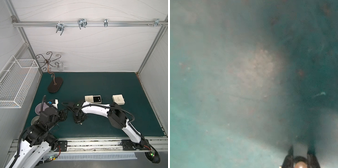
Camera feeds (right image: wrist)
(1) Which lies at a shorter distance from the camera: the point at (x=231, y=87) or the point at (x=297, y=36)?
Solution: Of the point at (x=231, y=87) and the point at (x=297, y=36), the camera is closer to the point at (x=297, y=36).
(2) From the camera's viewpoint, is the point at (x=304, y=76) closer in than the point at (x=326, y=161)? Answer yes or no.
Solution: Yes
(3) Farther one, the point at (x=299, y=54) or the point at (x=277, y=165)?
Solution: As for the point at (x=299, y=54) and the point at (x=277, y=165), the farther away is the point at (x=277, y=165).
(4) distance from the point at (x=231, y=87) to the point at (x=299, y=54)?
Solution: Between the point at (x=231, y=87) and the point at (x=299, y=54), the distance is 3.7 cm.
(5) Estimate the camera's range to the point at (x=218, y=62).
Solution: As far as I can tell, the point at (x=218, y=62) is 7.6 cm from the camera.
